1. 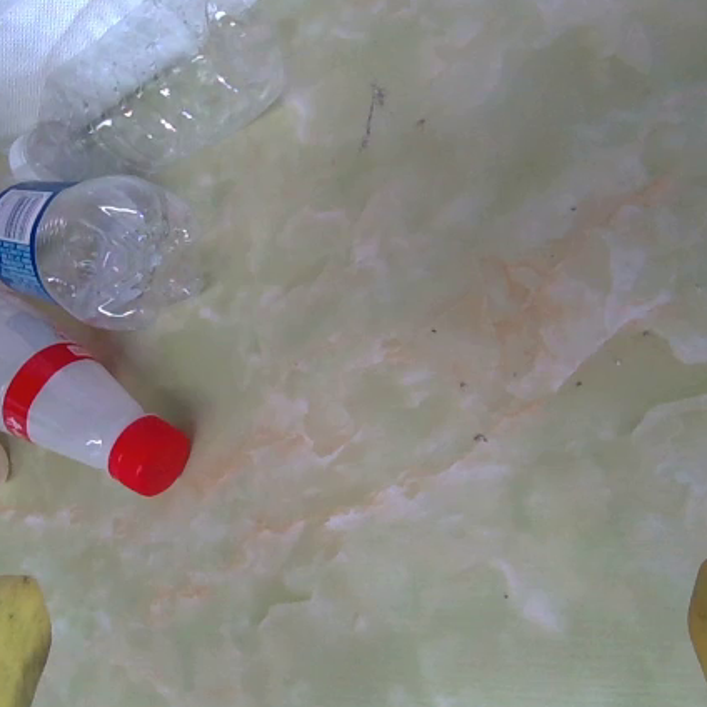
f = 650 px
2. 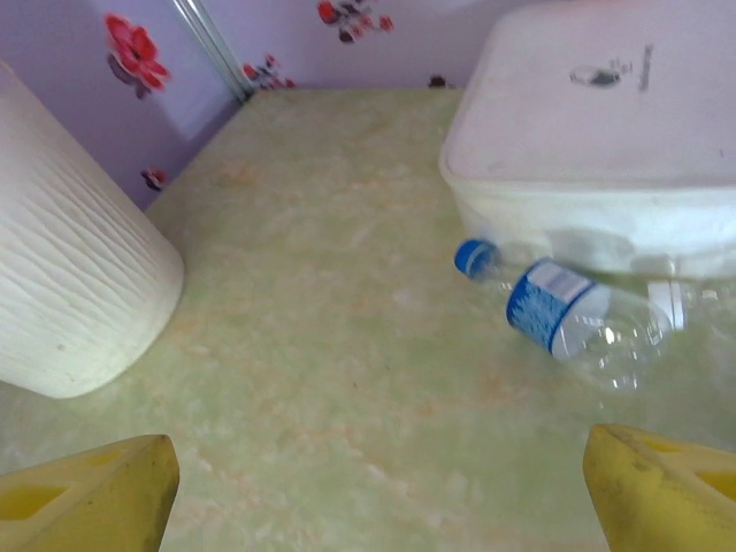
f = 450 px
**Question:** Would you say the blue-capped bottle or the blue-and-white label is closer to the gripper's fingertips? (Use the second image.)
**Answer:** The blue-and-white label.

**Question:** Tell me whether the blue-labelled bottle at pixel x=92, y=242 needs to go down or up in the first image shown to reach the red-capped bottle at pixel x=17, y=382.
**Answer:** Down.

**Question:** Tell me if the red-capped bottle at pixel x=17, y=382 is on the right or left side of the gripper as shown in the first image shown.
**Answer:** Left.

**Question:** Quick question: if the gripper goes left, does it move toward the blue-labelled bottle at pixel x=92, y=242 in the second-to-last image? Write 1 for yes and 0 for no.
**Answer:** 1

